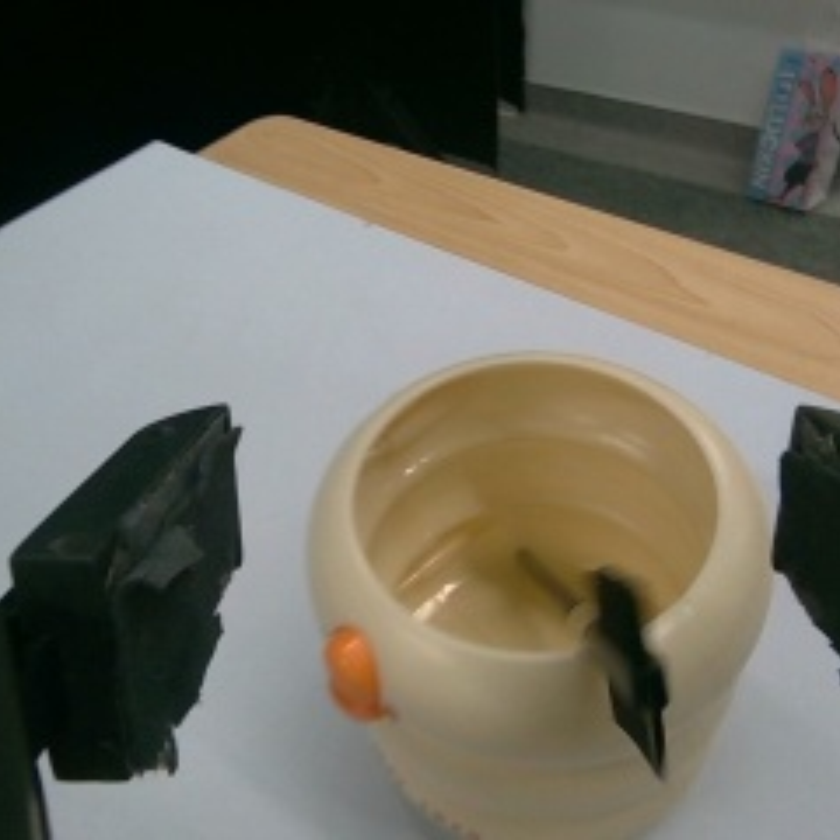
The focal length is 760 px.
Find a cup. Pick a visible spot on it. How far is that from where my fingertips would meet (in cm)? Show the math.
Where the fingertips would meet: pixel (496, 463), depth ≈ 11.2 cm
Cup: pixel (537, 456), depth ≈ 21.0 cm
Forward = object depth - fingertip depth = 21.0 - 11.2 = 9.8 cm
Right of the fingertips ≈ 1.9 cm
Down from the fingertips ≈ 0.4 cm
Distance = sqrt(forward^2 + right^2 + down^2) = sqrt(9.8^2 + 1.9^2 + 0.4^2) = 10.0 cm
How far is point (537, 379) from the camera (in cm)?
19.3
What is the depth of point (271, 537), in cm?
28.3
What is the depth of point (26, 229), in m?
0.449
